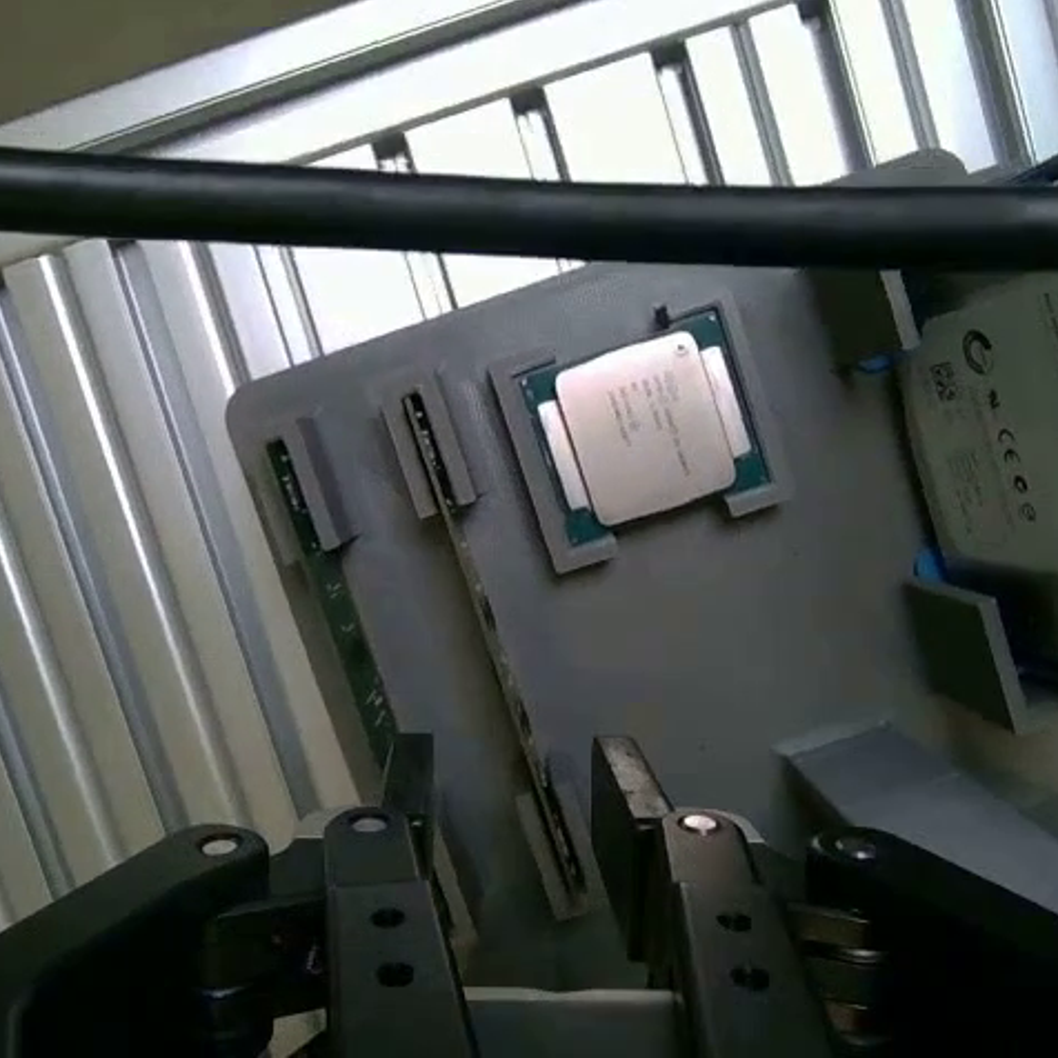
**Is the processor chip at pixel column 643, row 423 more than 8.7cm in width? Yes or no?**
No.

